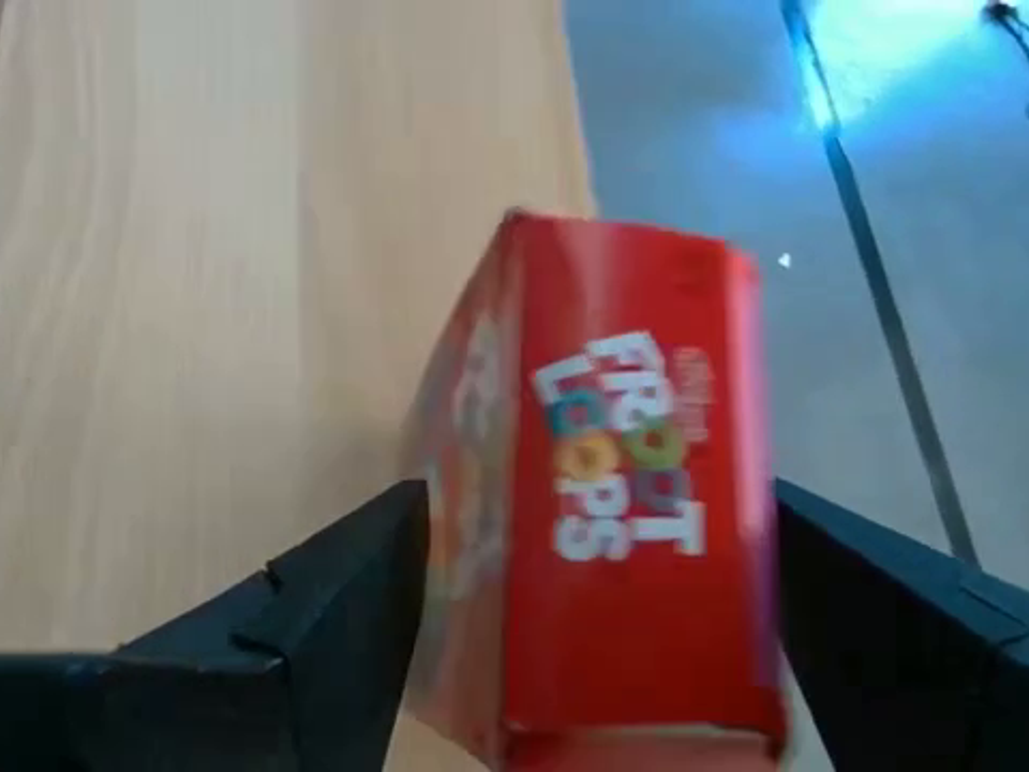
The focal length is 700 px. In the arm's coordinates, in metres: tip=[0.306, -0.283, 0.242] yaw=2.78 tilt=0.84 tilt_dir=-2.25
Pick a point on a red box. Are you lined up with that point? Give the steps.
Red box: pixel (588, 432)
Spot straight below the gripper: (599, 506)
Error right in the image ≈ -0.013 m
Error up in the image ≈ 0.001 m
Image right, in the arm's axes = (cos(yaw), sin(yaw)) = (cos(2.78), sin(2.78)) = (-0.935, 0.354)
Image up, in the arm's axes = (-sin(yaw), cos(yaw)) = (-0.354, -0.935)
Move = error right × image right + error up × image up = -0.013 × (-0.935, 0.354) + 0.001 × (-0.354, -0.935) = (0.012, -0.006) m
New position = tip + move = (0.306, -0.283) + (0.012, -0.006) = (0.318, -0.289) m
Length of the move = √(0.012² + (-0.006)²) = 0.013 m
Lined up (within 0.02 m)? 0.013 < 0.02, so yes
